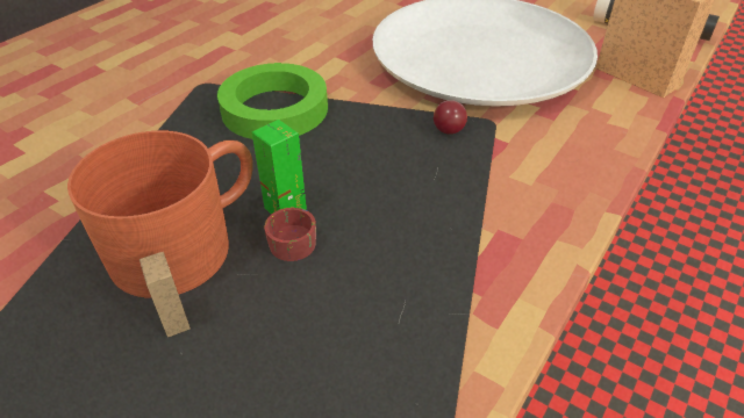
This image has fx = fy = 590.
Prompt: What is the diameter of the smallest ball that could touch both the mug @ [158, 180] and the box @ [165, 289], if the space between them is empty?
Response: 0.010 meters

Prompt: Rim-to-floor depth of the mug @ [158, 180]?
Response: 0.081 meters

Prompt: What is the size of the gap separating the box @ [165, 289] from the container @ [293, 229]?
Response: 0.078 meters

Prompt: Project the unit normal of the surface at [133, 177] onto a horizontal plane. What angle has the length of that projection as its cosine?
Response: 1°

